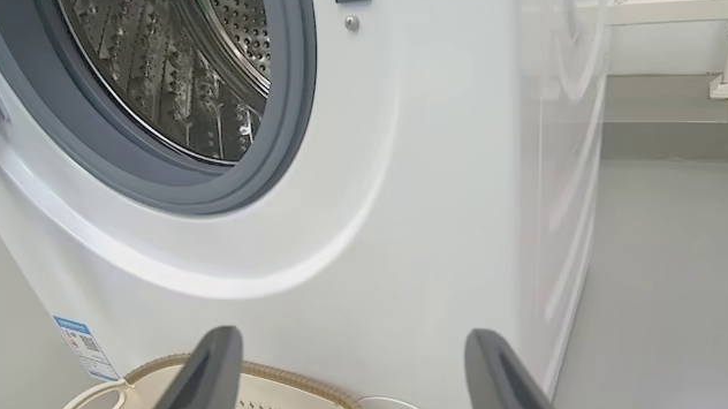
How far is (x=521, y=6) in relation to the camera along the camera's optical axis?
1.016 feet

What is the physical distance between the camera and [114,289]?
59.7 cm

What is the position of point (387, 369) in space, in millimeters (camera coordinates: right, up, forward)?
(20, -142, 474)

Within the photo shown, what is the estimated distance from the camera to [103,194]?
1.821 feet

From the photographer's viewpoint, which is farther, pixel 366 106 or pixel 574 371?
pixel 574 371

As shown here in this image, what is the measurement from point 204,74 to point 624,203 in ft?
2.29

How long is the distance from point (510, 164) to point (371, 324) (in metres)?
0.18

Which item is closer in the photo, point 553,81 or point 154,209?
point 553,81

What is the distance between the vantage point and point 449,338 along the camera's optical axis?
16.73 inches

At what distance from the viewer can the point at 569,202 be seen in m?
0.54

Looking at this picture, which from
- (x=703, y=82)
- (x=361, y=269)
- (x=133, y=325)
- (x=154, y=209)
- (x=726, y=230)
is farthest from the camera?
(x=703, y=82)

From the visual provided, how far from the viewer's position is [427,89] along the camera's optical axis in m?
0.34

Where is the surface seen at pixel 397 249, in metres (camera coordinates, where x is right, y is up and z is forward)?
(0.023, -0.032, 0.404)

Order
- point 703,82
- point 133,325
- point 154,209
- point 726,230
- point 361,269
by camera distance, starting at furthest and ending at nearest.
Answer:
point 703,82, point 726,230, point 133,325, point 154,209, point 361,269

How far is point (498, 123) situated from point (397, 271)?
0.441ft

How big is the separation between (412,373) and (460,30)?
27.4 centimetres

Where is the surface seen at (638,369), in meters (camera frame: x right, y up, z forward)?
(0.322, -0.192, 0.653)

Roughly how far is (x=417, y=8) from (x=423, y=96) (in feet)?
0.15

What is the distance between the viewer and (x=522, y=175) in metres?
0.35

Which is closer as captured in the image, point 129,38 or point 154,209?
point 154,209

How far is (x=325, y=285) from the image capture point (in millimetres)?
454

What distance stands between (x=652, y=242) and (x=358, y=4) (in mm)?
694

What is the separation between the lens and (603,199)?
99.4 cm
